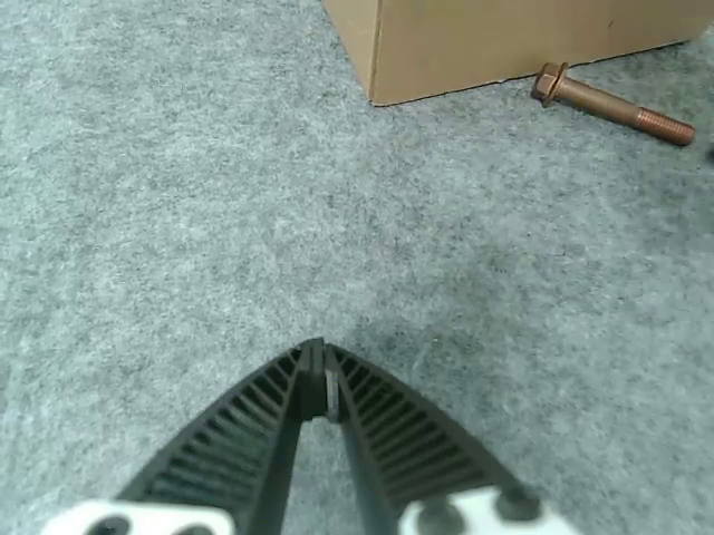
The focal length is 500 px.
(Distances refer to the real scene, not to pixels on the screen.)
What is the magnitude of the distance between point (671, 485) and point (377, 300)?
0.116 m

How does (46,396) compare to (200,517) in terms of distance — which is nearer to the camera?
(200,517)

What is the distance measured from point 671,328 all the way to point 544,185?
0.075 meters

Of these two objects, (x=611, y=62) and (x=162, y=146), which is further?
(x=611, y=62)

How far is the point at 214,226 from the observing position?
0.203 meters

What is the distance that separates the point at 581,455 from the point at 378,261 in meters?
0.098

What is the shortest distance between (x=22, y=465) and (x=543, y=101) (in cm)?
25.5

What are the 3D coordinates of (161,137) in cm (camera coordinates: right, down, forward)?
(-8.5, -5.7, 22.2)

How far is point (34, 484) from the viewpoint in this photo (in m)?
0.157

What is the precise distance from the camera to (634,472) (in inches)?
6.62

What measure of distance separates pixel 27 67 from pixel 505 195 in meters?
0.229

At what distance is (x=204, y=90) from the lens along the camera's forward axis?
0.775 feet

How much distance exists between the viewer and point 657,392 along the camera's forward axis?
181 millimetres

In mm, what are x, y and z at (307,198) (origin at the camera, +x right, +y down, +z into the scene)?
(-20, -29, 211)

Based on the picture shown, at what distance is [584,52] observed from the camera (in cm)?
24.8

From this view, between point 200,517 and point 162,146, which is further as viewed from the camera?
point 162,146

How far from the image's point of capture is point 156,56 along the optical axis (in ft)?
0.802

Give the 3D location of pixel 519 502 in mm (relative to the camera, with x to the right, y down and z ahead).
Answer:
(25, 36, 77)

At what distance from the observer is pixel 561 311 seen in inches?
7.62

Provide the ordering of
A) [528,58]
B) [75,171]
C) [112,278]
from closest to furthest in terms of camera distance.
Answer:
[112,278]
[75,171]
[528,58]

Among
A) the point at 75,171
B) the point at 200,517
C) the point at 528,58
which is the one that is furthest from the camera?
the point at 528,58

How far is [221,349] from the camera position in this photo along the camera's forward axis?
0.590ft

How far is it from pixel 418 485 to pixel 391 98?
0.623 ft
